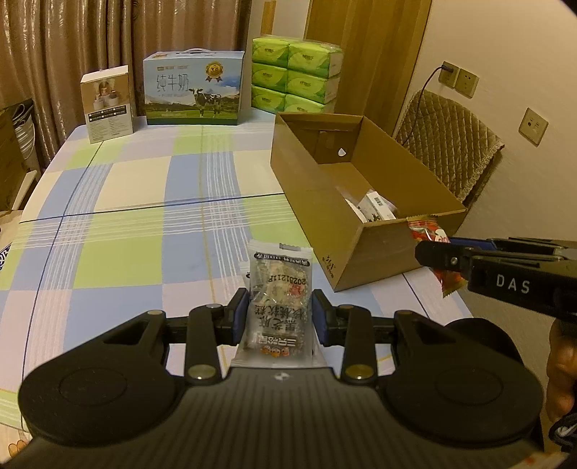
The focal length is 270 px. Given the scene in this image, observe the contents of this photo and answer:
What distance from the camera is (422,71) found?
33.90 inches

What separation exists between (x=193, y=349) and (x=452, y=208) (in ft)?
1.461

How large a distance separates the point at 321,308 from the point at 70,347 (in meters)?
0.344

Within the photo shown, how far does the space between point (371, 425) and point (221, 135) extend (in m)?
0.727

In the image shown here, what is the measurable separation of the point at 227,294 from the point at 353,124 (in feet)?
1.532

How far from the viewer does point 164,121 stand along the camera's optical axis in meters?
0.694

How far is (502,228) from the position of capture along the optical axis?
0.678m

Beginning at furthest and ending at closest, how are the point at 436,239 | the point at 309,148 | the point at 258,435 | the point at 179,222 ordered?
the point at 309,148 → the point at 179,222 → the point at 436,239 → the point at 258,435

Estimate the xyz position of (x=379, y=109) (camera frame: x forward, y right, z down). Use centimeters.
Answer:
(100.5, 41.0, -50.6)

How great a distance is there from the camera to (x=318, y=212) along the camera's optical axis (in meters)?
0.393

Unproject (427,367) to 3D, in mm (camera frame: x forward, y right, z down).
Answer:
(56, 38, 36)

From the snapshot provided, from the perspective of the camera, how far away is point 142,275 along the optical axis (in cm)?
35.6

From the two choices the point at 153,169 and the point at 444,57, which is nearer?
the point at 153,169

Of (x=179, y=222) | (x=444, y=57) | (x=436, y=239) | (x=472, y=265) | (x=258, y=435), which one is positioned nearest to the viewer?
(x=258, y=435)

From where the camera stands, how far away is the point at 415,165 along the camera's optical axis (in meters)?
0.452

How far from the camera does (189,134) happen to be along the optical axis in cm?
67.4

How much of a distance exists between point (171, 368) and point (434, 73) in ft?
3.922

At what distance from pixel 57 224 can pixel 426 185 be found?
70.5 cm

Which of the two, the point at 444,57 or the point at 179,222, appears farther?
the point at 444,57

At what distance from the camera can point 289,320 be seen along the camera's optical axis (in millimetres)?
143

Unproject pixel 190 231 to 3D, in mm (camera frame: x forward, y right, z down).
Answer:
(434, -153, 4)

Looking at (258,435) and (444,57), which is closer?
(258,435)

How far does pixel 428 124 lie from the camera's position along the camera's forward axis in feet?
2.782
